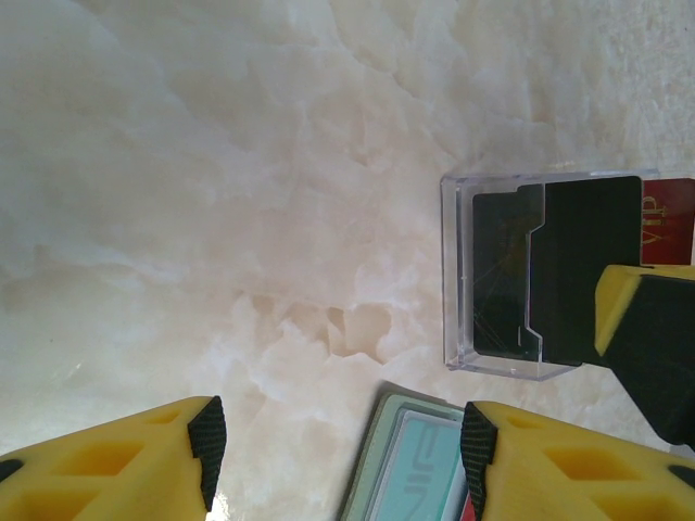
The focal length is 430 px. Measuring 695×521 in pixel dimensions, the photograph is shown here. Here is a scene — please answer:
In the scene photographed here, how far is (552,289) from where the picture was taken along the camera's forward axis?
20.2cm

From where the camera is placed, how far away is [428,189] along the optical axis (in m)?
0.217

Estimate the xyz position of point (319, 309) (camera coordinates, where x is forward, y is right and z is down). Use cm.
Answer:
(18.2, -0.9, 1.9)

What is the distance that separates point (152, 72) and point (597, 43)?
33.1 centimetres

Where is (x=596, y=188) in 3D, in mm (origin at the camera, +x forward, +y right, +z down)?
(187, 113, -34)

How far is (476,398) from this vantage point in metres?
0.261

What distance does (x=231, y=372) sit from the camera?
0.523 feet

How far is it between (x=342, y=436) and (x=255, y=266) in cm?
9.2

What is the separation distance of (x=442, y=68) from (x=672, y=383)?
0.168 metres

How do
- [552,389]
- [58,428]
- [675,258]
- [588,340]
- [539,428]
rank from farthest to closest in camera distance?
[552,389] > [675,258] > [588,340] > [58,428] > [539,428]

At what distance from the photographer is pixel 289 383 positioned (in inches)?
6.92

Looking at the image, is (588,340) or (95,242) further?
(588,340)

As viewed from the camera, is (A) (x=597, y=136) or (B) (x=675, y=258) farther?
(A) (x=597, y=136)

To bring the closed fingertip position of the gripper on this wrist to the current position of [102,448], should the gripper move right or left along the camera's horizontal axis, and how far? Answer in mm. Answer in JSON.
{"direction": "left", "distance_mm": 40}

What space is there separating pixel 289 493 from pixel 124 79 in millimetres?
168

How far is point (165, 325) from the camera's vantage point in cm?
14.3

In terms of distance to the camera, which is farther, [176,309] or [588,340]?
[588,340]

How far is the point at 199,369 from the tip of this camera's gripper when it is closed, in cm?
7.7

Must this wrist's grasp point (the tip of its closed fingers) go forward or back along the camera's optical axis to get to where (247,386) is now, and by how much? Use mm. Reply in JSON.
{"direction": "forward", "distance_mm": 70}

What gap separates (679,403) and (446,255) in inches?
4.65

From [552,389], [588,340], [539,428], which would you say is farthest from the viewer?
[552,389]

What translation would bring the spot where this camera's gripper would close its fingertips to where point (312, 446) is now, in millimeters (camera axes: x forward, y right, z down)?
(92, -13, 45)

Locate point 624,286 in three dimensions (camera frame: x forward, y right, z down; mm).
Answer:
(156, 105, 8)

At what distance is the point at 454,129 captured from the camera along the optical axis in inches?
8.87

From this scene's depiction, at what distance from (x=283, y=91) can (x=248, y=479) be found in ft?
0.497

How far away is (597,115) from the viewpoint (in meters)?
0.330

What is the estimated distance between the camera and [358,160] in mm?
187
